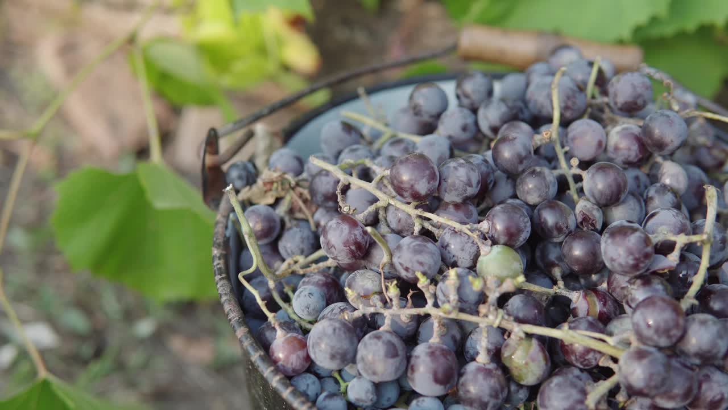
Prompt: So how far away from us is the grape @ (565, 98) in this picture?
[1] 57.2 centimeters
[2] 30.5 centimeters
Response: [2] 30.5 centimeters

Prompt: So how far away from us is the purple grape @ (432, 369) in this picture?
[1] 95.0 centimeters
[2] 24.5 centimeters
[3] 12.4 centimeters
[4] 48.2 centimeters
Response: [2] 24.5 centimeters

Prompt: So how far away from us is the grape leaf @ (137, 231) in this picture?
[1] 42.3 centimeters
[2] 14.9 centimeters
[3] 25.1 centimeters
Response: [1] 42.3 centimeters

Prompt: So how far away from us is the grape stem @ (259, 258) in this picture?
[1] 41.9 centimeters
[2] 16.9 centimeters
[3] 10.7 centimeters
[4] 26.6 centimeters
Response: [4] 26.6 centimeters

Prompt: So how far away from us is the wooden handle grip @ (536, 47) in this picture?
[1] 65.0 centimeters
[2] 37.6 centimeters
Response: [2] 37.6 centimeters

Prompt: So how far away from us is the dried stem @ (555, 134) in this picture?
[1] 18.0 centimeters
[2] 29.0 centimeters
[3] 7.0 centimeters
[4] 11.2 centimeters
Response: [2] 29.0 centimeters

